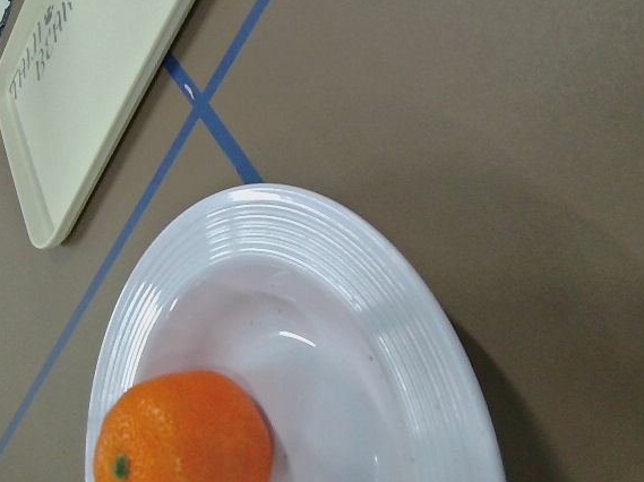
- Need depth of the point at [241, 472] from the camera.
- about 20.1 centimeters
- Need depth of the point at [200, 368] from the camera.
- about 23.6 centimeters
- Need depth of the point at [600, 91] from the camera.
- about 16.2 centimeters
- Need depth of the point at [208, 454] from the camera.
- about 19.4 centimeters
